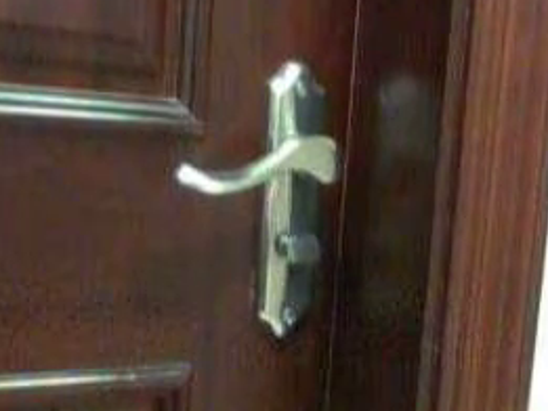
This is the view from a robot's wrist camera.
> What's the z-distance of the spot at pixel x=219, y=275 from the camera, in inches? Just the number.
19.0
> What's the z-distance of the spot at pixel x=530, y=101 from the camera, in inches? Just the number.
17.2
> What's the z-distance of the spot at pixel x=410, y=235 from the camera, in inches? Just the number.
18.1
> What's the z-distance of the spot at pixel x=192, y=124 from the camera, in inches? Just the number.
18.0
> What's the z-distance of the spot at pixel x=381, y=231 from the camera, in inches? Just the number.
18.9
